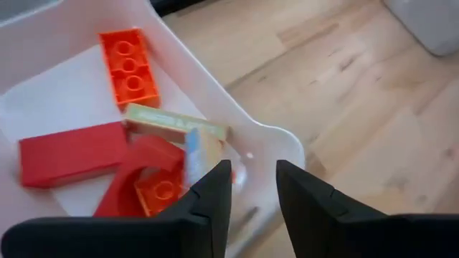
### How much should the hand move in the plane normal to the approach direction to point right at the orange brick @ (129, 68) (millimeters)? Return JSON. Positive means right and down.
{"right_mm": -93, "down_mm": -39}

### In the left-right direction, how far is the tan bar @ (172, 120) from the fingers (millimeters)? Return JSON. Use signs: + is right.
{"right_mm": -54}

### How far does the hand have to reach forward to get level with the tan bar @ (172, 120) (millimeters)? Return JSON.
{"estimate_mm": 68}

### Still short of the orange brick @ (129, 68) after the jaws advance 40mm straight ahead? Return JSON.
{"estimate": true}

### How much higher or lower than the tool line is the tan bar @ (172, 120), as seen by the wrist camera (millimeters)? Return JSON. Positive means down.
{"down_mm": -4}

